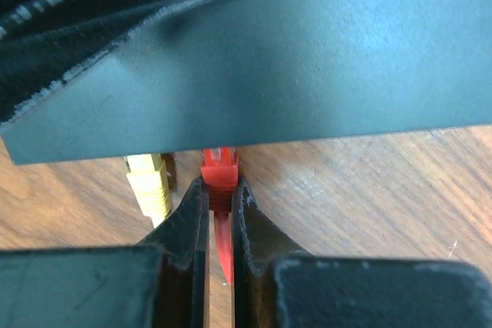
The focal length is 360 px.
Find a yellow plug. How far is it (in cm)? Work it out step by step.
Location: (147, 174)
Edges: (134, 192), (167, 187)
Size in pixels = sqrt((167 - 134)^2 + (192 - 187)^2) = 33 px
Actual size ≈ 1.3 cm
Depth = focal length * actual size / size in pixels = 360 * 1.3 / 33 = 14.2 cm
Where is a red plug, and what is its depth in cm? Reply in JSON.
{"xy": [219, 169], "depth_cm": 12.9}
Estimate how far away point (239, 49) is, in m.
0.103
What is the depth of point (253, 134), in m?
0.114
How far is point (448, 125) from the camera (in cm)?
10.7
